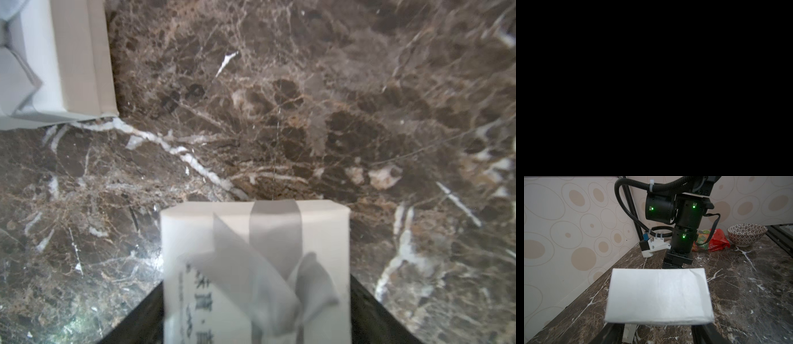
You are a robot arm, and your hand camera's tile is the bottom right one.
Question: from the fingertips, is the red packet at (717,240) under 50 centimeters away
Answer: Yes

